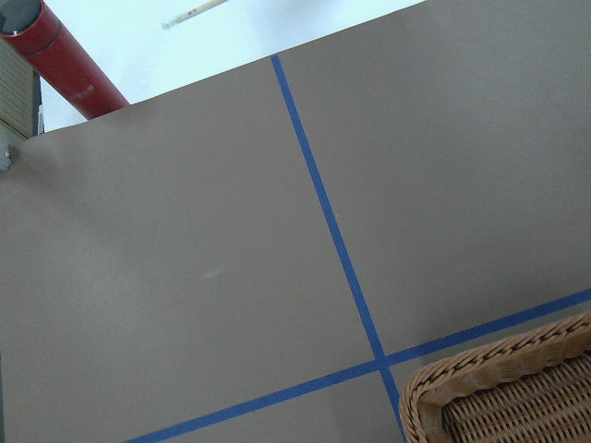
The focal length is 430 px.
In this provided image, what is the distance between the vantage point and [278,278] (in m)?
0.46

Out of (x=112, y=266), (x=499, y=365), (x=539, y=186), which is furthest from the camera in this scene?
(x=112, y=266)

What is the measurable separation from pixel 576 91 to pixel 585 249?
0.19m

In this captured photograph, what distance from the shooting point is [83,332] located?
0.48 meters

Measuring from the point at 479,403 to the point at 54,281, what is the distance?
1.549 ft

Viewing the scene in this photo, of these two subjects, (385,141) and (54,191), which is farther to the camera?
(54,191)

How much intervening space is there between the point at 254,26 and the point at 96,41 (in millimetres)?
288

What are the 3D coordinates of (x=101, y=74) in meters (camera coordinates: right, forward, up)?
(-0.268, 0.591, 0.206)

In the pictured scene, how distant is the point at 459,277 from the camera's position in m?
0.43

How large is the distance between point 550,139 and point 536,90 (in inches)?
2.52

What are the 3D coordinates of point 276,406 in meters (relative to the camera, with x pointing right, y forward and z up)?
(-0.018, 0.419, -0.179)

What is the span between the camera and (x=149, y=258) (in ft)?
1.62

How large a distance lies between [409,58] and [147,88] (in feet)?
1.39

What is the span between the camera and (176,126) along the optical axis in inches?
21.59

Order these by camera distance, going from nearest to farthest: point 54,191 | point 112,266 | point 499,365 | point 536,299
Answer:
point 499,365
point 536,299
point 112,266
point 54,191

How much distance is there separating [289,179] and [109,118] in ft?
0.87

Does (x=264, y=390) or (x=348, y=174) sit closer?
(x=264, y=390)

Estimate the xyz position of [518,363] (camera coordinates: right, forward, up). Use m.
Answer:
(0.187, 0.359, -0.117)

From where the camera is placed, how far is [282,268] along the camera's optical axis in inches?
18.31

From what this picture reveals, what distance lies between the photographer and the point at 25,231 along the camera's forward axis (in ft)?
1.75

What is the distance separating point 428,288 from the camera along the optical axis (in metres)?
0.43

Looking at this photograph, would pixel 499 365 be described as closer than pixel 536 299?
Yes

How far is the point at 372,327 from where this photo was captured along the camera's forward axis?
430 mm
